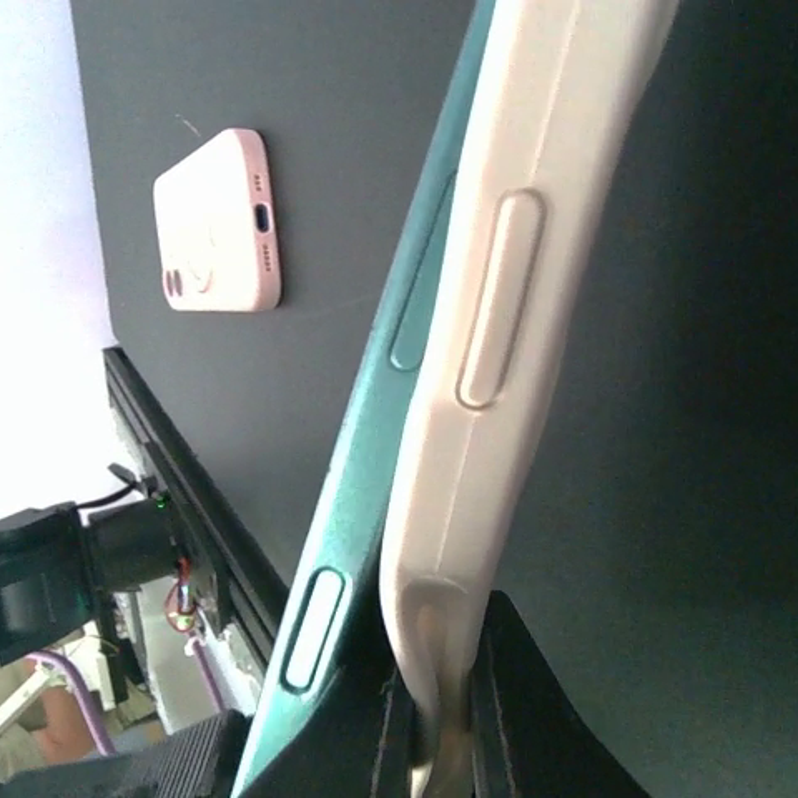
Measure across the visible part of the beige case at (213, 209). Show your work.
True size ~ 7.5 cm
Edge pixels: (207, 141), (224, 310)
Size in pixels = sqrt((224 - 207)**2 + (310 - 141)**2) = 170 px
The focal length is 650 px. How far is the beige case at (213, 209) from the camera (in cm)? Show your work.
Depth = focal length * true size / size in pixels = 650 * 7.5 / 170 = 28.7 cm
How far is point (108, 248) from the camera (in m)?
0.600
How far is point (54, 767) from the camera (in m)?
0.128
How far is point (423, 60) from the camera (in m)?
0.169
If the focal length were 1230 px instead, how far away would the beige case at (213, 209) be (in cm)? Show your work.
Depth = focal length * true size / size in pixels = 1230 * 7.5 / 170 = 54.3 cm
